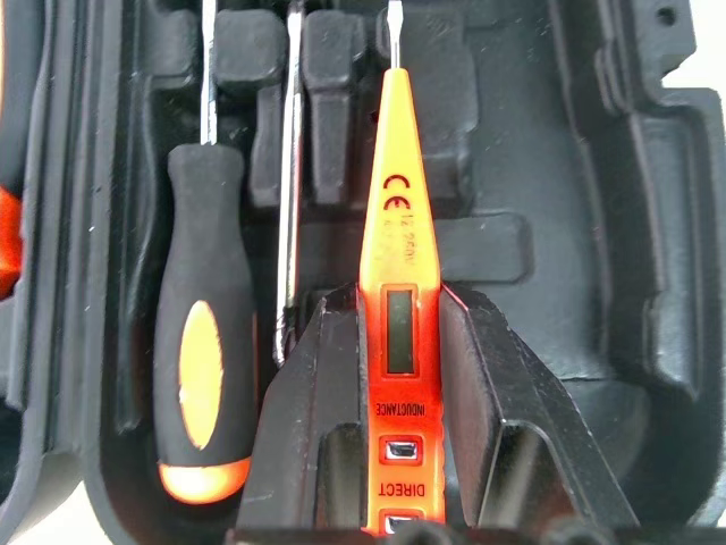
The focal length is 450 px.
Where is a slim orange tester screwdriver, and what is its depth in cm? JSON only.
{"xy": [388, 216], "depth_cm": 9.4}
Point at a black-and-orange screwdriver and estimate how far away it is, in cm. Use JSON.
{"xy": [204, 374], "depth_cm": 9.7}
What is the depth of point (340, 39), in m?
0.11
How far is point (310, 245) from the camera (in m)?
0.12
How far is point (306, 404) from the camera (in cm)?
6.3
